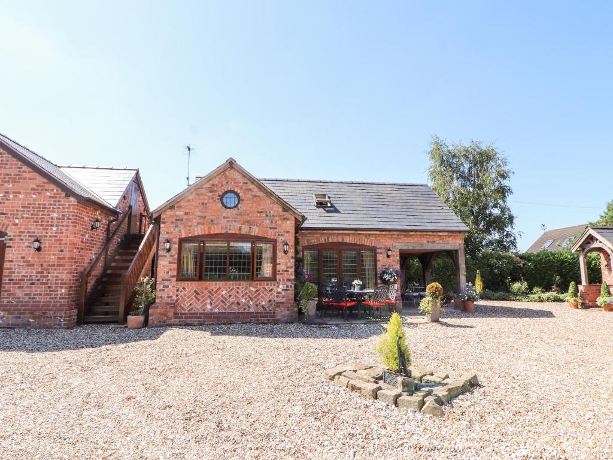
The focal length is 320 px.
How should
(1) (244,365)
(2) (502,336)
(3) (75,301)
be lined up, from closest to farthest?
(1) (244,365) < (2) (502,336) < (3) (75,301)

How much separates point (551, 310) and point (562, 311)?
367 millimetres

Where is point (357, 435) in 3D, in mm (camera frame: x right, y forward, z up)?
(534, 3365, -2170)

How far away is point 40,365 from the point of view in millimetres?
5926

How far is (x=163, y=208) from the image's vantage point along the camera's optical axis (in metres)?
10.0

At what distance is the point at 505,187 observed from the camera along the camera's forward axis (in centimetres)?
2439

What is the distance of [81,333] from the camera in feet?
28.2

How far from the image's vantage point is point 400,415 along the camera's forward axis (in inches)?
149

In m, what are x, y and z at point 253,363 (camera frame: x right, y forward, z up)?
(-0.99, 5.96, -2.49)

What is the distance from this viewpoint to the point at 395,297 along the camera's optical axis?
12.9 metres

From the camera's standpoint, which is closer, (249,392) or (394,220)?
(249,392)

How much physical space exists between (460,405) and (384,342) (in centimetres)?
117

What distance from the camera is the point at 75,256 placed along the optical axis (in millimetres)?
9781

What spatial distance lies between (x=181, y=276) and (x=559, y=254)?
22.0m

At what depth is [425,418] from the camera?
12.1 ft

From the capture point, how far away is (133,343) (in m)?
7.54

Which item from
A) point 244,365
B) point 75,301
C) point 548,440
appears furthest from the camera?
point 75,301

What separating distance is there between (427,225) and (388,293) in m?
4.01

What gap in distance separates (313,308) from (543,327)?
693 centimetres

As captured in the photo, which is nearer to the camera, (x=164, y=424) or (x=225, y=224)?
(x=164, y=424)

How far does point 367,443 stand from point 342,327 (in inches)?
252

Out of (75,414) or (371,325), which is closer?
(75,414)

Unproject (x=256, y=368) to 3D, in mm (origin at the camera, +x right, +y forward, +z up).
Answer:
(-888, 5664, -2451)
